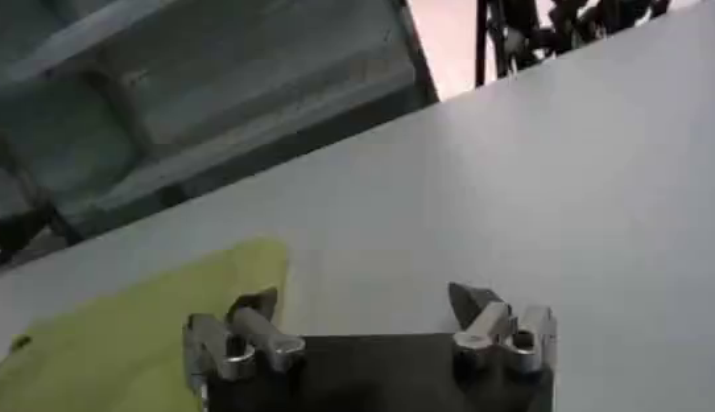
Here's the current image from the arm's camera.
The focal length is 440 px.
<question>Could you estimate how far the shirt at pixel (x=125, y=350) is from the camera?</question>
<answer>Roughly 32 centimetres.</answer>
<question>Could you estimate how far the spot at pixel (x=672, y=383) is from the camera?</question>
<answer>Roughly 16 centimetres.</answer>
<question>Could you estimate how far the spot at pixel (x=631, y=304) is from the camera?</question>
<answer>Roughly 19 centimetres.</answer>
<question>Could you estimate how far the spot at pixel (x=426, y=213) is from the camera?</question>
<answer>Roughly 32 centimetres.</answer>
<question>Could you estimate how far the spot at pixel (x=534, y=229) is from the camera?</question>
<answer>Roughly 26 centimetres.</answer>
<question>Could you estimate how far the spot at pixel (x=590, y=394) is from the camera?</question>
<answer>Roughly 17 centimetres.</answer>
